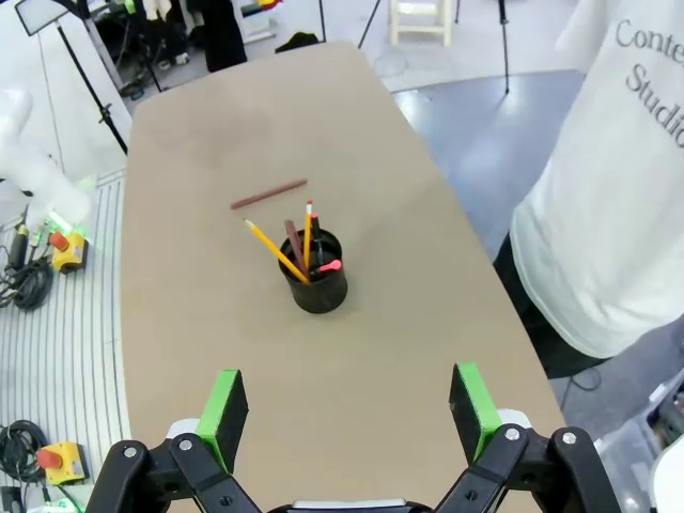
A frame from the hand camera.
Input: what depth is the surface at column 269, row 381 at
(Unit: centimetres) A rough figure will do.
Output: 51 cm.
Input: Can you tell how much farther the camera is from the surface at column 492, row 234 than from the surface at column 295, row 137, in centimetres? A rough figure will do.
Output: 95 cm.
Input: Depth of the surface at column 383, row 72 minus depth of the surface at column 37, row 384, in centimetres? A rough figure will do.
Output: 168 cm.
Input: From the camera, how far is the surface at column 46, row 230, in centimetres? A rough figure will do.
Output: 79 cm.
Input: what depth is the surface at column 254, row 414 at
(Unit: centimetres) A rough figure will do.
Output: 49 cm.
